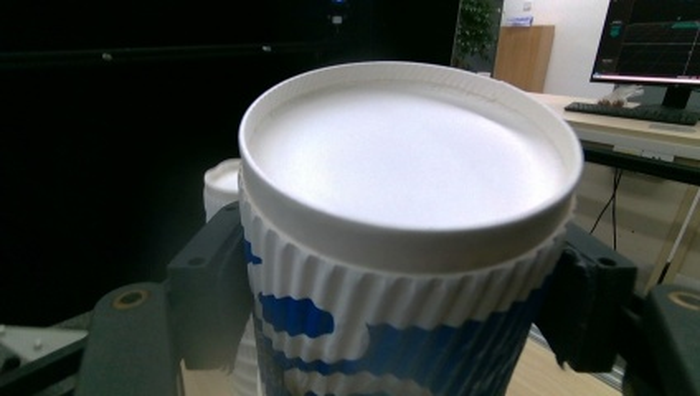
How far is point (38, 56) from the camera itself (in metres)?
1.028

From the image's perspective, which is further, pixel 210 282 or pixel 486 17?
pixel 486 17

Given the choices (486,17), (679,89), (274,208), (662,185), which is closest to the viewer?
(274,208)

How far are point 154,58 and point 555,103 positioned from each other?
1.708 metres

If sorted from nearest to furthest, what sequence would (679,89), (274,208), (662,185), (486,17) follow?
(274,208), (662,185), (679,89), (486,17)

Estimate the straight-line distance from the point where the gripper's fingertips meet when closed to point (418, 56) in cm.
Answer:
131.6

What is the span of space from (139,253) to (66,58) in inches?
27.11

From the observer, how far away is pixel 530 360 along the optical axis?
50.5cm

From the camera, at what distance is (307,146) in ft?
0.231

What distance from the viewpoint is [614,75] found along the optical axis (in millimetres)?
1470

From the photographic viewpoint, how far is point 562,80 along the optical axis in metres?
3.657

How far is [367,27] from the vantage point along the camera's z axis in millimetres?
1224

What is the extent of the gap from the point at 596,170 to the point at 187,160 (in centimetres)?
155.4

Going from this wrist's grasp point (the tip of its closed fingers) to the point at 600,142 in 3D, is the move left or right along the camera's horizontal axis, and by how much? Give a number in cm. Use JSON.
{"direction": "right", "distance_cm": 86.8}

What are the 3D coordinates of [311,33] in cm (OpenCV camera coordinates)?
(-15.9, -68.0, 148.5)

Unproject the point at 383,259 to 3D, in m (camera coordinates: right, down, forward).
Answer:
(0.005, 0.009, 0.052)

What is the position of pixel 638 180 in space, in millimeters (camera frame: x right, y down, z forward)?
(1041, -61, 1283)

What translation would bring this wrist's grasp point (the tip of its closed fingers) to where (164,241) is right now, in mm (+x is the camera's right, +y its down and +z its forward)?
(-724, 164, 1268)

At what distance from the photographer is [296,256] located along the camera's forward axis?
0.056 metres

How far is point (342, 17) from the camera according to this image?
59.58 inches

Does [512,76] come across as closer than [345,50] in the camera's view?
No

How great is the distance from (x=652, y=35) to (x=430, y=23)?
0.883 m

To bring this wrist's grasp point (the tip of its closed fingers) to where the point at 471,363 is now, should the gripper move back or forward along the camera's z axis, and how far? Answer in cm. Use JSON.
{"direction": "back", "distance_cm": 5.0}

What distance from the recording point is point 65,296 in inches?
49.56

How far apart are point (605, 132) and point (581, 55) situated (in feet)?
9.545

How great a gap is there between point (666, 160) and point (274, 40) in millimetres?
1393

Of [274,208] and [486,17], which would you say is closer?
[274,208]
